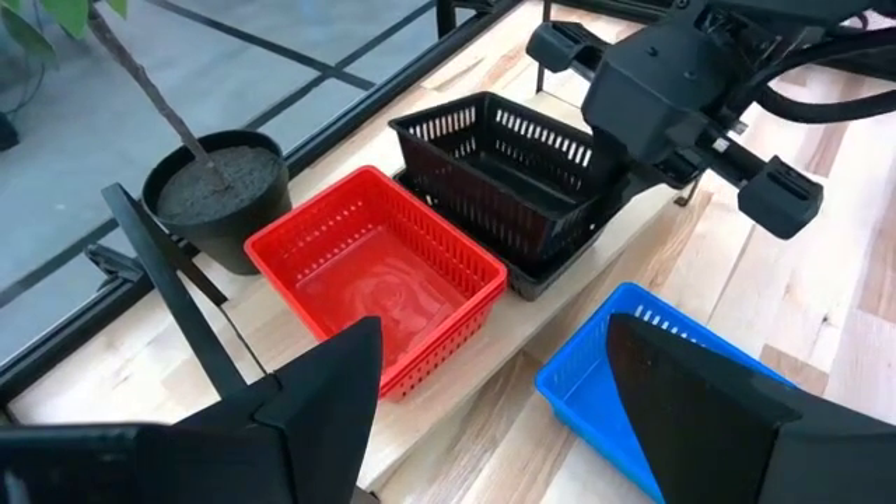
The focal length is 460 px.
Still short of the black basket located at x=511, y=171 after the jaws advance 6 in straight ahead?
yes
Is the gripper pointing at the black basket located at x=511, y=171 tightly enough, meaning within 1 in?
no
